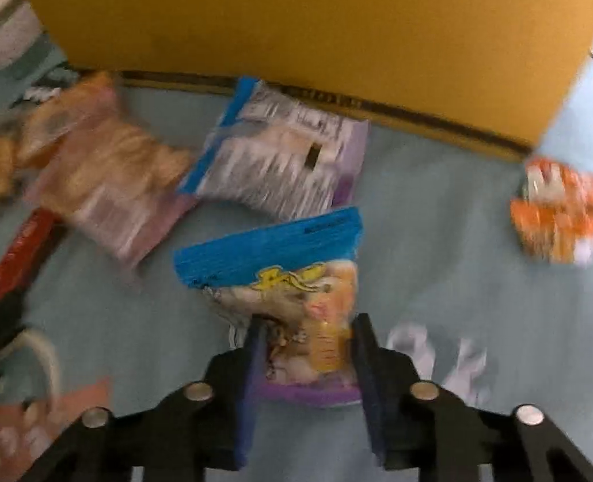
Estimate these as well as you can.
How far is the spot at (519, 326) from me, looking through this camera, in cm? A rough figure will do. 13 cm, roughly.
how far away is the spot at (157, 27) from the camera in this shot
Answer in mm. The spot at (157, 27) sits about 155 mm away.
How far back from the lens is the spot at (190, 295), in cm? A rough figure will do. About 16 cm from the camera.
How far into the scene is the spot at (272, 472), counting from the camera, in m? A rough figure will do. Around 0.12 m.
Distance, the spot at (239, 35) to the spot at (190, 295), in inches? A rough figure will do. Close to 5 in.
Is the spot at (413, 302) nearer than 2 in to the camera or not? no
